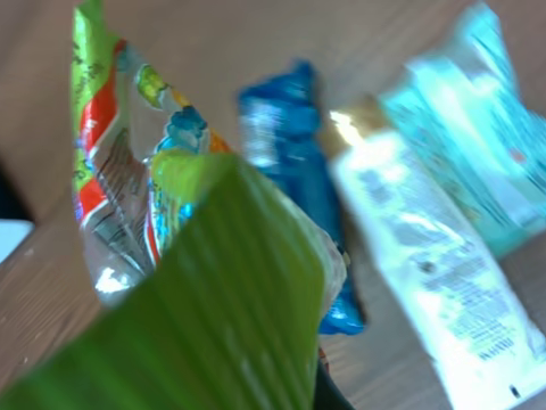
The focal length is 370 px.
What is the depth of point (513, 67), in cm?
23.2
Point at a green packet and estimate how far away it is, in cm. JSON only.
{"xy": [507, 166], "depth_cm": 22.2}
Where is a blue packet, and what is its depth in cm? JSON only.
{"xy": [278, 112], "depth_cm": 25.8}
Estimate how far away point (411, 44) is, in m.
0.252
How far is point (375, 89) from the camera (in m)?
0.262
